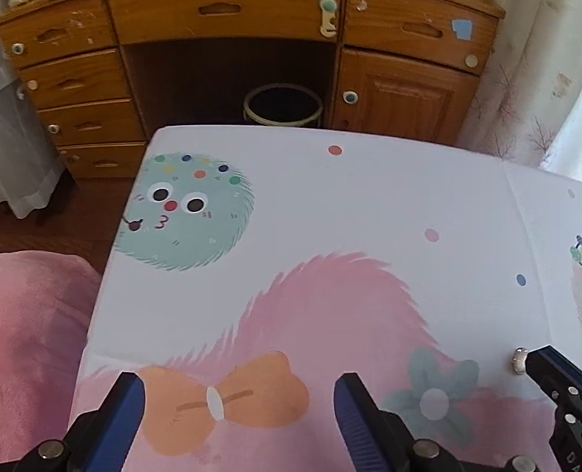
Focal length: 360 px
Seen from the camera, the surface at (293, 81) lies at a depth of 34.9 inches.
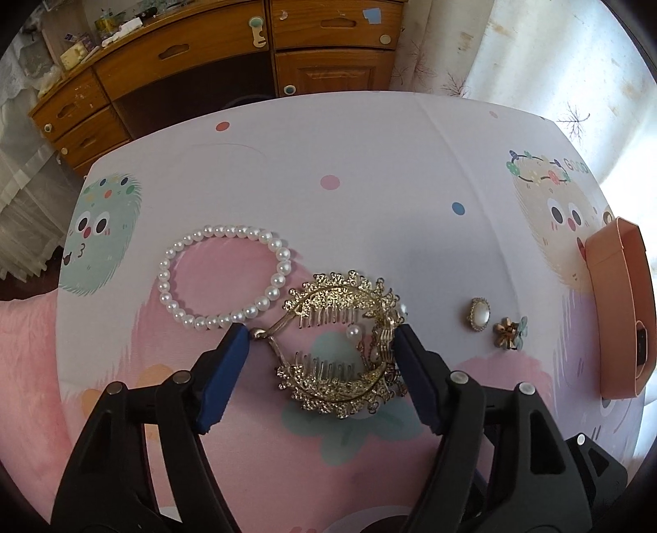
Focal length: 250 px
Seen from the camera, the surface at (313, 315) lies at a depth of 5.0 inches.
